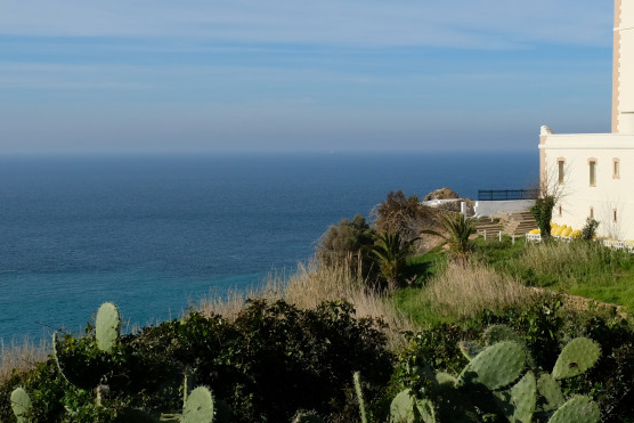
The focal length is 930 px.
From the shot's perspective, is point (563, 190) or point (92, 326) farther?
point (563, 190)

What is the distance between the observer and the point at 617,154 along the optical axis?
3445cm

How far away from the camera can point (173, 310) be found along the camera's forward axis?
40.1 meters

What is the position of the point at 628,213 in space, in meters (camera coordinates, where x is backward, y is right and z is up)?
(-33.86, 11.65, -0.11)

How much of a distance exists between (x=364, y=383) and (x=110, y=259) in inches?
2197

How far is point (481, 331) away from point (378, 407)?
3.26 meters

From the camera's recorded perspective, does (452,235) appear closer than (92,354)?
No

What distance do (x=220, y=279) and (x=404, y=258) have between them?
61.0 feet

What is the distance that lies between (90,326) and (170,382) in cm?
189

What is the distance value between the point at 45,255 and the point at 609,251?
45659mm

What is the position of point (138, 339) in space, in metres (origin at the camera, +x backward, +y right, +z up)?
(-9.69, -1.75, -1.25)

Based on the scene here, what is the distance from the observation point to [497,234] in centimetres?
3870

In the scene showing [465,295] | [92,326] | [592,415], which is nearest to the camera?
[592,415]

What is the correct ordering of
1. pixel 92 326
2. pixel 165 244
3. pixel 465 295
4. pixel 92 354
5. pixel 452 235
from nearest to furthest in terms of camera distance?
pixel 92 354
pixel 92 326
pixel 465 295
pixel 452 235
pixel 165 244

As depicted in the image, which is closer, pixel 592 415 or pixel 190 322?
pixel 592 415

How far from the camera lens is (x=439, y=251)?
1484 inches

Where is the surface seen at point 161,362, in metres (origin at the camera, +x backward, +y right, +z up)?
(-9.01, -1.42, -1.38)

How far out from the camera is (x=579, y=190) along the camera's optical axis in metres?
36.7

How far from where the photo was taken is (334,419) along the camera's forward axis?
367 inches

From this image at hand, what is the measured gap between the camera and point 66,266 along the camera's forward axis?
60498 millimetres

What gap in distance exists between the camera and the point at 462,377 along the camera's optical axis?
7.49 meters

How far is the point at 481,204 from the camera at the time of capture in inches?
1721

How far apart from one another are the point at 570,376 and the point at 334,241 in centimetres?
2904
